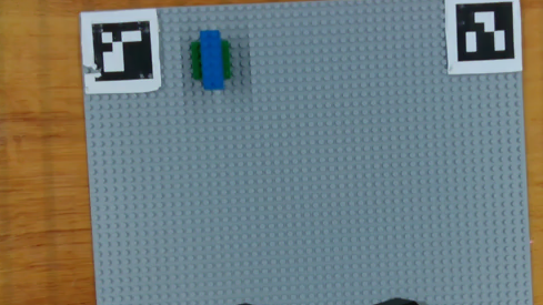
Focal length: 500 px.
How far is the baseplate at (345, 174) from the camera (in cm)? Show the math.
Real size ≈ 38.2 cm
Endpoints: (90, 189), (524, 164)
Size in the image = √((524 − 90)² + (189 − 164)²) = 435 px
Depth = focal length × real size / size in the image = 500 × 38.2 / 435 = 43.9 cm
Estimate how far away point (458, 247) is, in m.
0.445
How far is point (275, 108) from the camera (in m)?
0.441
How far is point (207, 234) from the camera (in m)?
0.442
